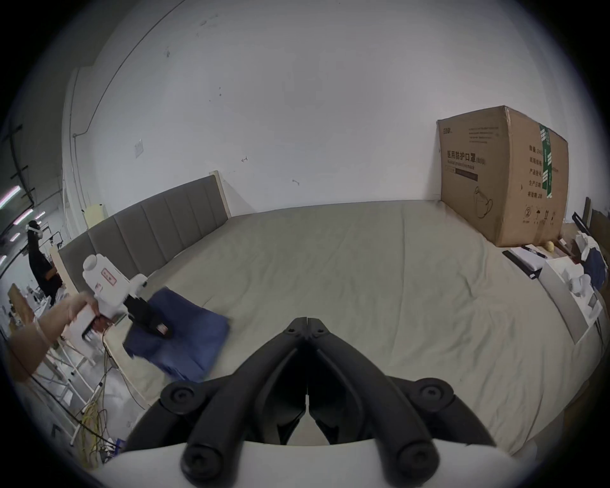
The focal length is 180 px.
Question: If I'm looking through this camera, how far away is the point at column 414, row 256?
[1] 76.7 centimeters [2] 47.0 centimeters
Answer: 2

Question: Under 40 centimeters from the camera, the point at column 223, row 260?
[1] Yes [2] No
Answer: 2

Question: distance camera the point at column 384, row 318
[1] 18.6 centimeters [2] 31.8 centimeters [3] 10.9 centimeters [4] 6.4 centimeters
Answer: 2

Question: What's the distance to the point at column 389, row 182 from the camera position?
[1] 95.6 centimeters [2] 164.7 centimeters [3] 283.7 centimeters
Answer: 1

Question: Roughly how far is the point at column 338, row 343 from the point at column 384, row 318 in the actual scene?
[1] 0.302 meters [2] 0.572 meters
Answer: 1

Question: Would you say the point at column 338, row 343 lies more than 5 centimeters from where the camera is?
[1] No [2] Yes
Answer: 2

